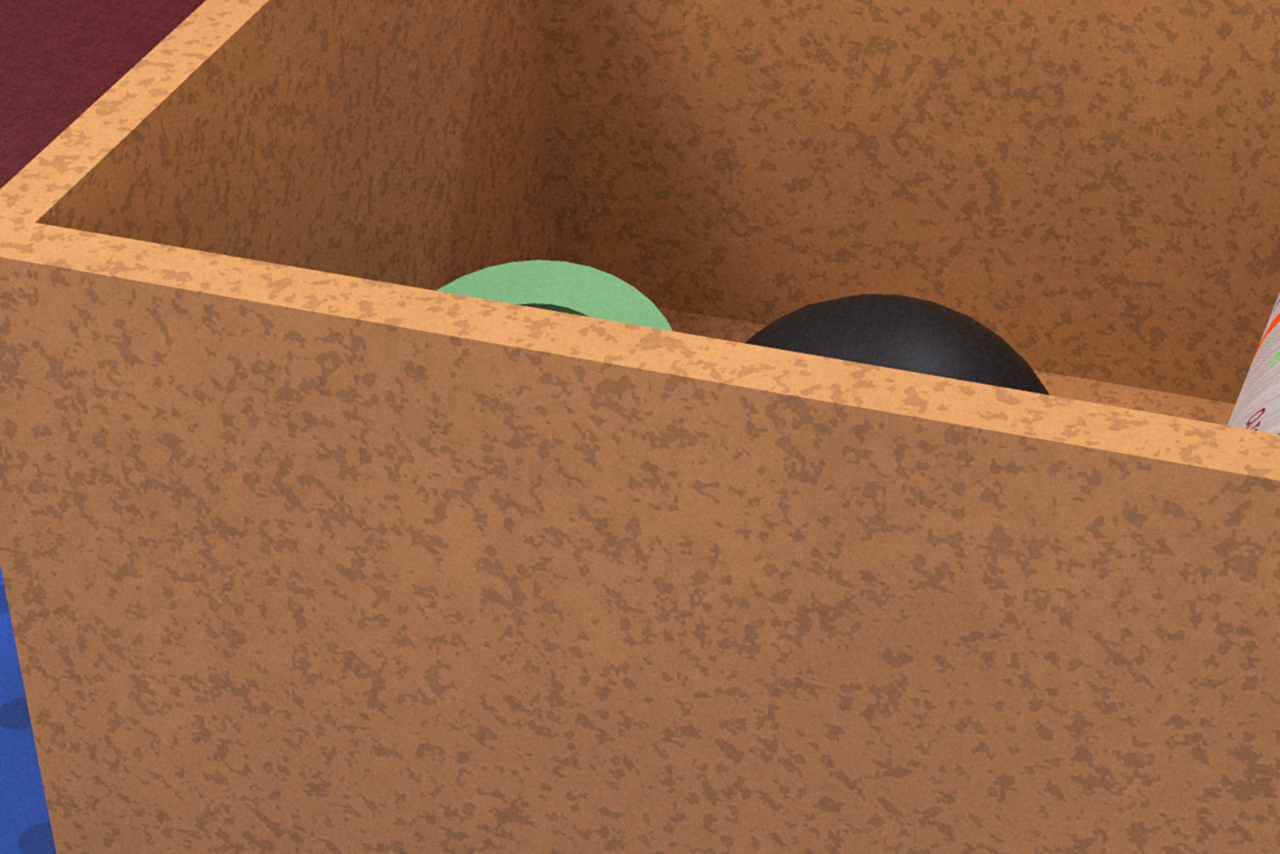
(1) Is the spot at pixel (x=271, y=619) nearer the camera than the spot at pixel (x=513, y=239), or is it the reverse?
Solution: the spot at pixel (x=271, y=619)
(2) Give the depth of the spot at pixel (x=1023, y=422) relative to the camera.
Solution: around 14.5 inches
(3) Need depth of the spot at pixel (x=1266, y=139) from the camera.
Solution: around 21.5 inches
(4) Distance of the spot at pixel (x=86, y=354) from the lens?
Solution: around 16.3 inches
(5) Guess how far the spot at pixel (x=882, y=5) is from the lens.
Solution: around 22.0 inches
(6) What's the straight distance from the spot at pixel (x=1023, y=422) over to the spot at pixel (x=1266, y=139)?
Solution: around 7.7 inches
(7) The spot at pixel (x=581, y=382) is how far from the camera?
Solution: around 15.2 inches
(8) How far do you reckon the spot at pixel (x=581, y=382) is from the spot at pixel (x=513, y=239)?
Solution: around 8.3 inches
